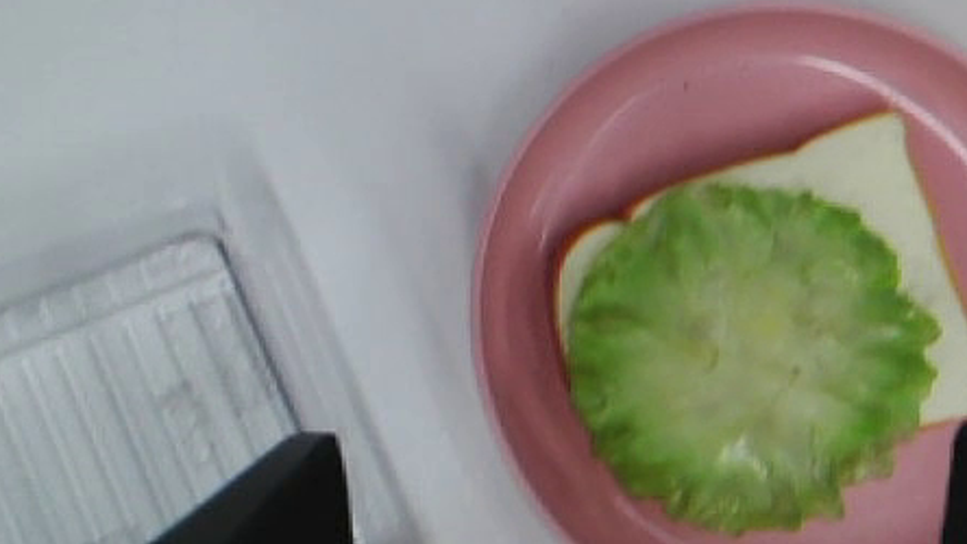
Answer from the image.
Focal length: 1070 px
Are you pointing at the pink plate at <719, 90> closely enough that the miss is under 2 cm? Answer in JSON.
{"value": false}
How much farther forward along the gripper's pointing direction is the pink plate at <719, 90> than the fingertips? Use centimeters. Answer in JSON.
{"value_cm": 26}
